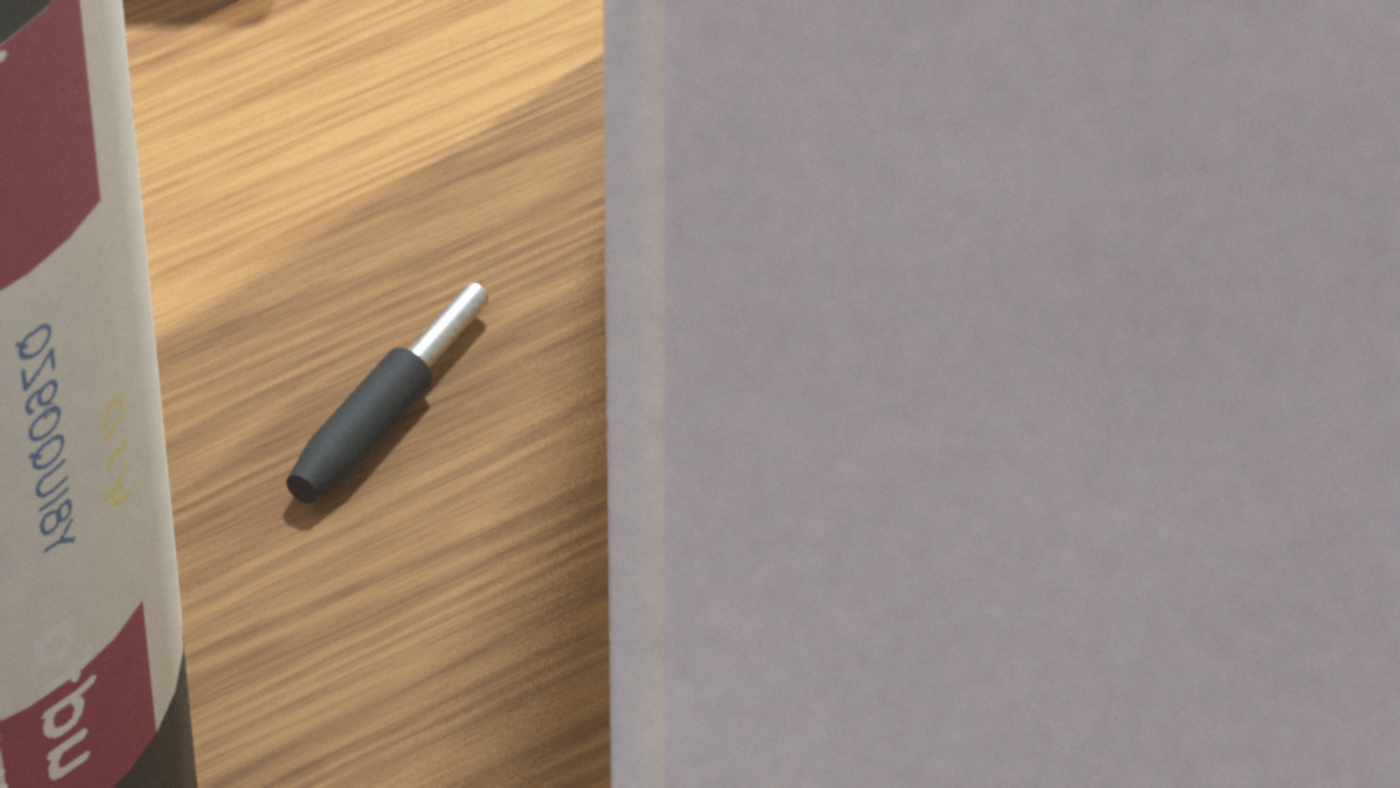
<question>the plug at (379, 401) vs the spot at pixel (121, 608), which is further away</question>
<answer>The plug at (379, 401)</answer>
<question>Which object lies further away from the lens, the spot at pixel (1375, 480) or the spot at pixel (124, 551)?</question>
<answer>The spot at pixel (124, 551)</answer>
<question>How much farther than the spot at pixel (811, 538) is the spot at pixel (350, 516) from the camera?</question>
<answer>About 0.274m</answer>
